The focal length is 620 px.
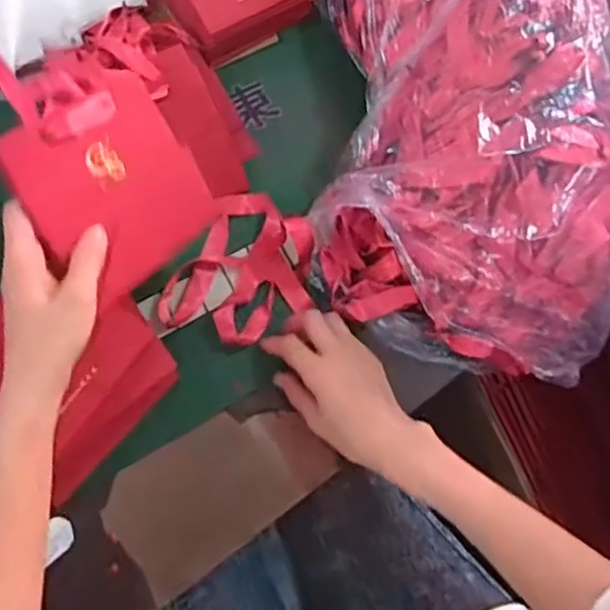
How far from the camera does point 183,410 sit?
1.882 feet

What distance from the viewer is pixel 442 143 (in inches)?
21.28

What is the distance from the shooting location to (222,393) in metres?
0.576

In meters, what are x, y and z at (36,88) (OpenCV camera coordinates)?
(-0.196, -0.156, 0.414)

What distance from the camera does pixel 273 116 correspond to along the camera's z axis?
642 millimetres

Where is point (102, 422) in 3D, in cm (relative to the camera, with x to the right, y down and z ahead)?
(-17.1, 9.3, 54.3)

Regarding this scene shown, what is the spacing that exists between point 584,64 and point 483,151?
12.4 cm

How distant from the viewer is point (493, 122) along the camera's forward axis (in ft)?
1.683

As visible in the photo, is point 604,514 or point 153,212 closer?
point 153,212

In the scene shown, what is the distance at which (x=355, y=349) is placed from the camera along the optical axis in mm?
550

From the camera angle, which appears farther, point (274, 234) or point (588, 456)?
point (588, 456)

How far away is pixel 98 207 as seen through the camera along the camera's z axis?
438mm

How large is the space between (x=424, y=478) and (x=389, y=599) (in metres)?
0.140

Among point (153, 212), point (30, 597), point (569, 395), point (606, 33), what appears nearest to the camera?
point (30, 597)

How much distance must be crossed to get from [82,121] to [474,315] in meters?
0.352

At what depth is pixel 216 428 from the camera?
580mm

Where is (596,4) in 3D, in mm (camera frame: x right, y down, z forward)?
(272, -280, 545)

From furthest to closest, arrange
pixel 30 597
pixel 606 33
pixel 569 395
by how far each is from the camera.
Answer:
pixel 569 395 → pixel 606 33 → pixel 30 597

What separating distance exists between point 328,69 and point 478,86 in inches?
7.48

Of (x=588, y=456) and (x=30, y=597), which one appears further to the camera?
(x=588, y=456)

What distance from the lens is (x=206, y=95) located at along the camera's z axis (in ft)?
1.909

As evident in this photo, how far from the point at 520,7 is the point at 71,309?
0.450 metres

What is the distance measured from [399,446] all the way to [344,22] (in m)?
0.425
